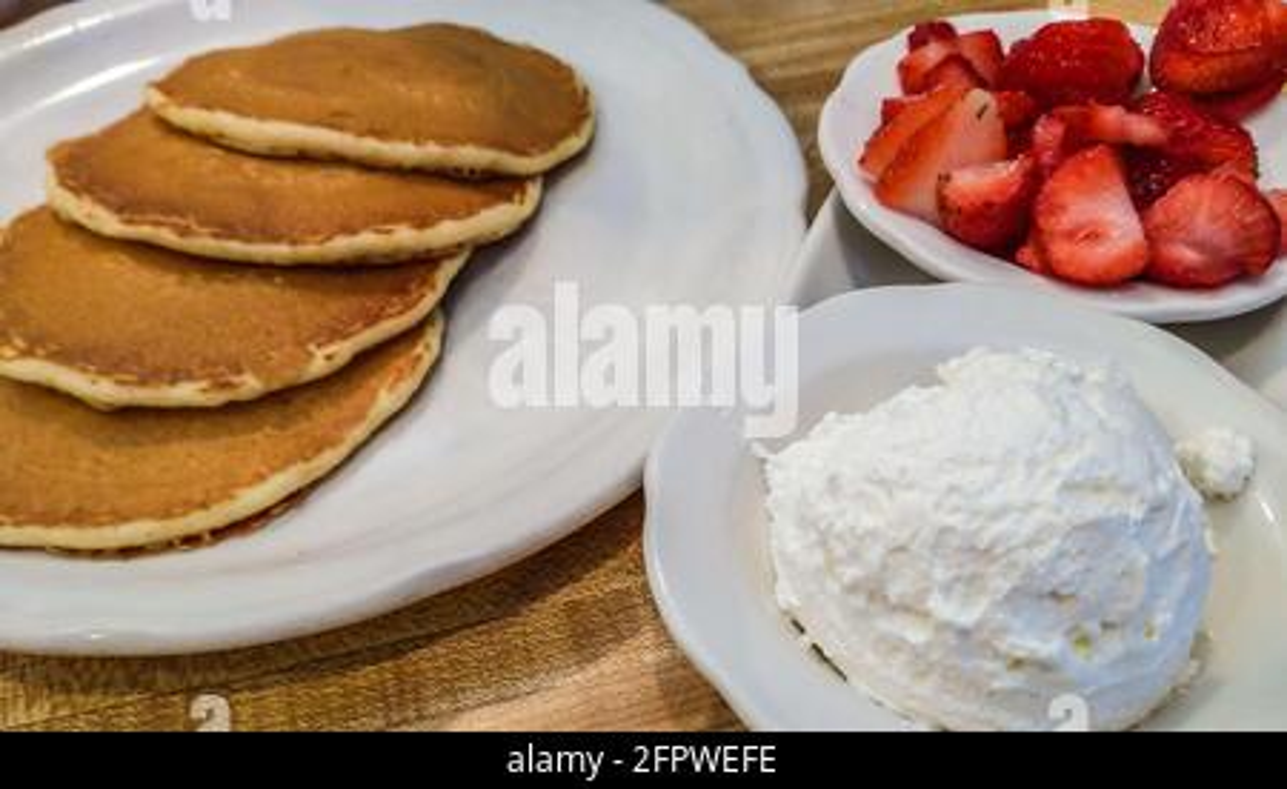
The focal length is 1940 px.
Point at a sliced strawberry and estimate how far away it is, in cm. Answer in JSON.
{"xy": [1091, 221], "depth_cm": 42.0}
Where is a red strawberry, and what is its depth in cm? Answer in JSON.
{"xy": [1076, 64], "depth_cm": 45.3}
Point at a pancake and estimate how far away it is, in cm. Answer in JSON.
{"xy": [273, 204], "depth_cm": 44.1}
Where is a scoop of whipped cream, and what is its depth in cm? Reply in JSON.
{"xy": [996, 550], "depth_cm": 35.0}
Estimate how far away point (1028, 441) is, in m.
0.356
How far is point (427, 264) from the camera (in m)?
0.452
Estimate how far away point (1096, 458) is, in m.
0.355
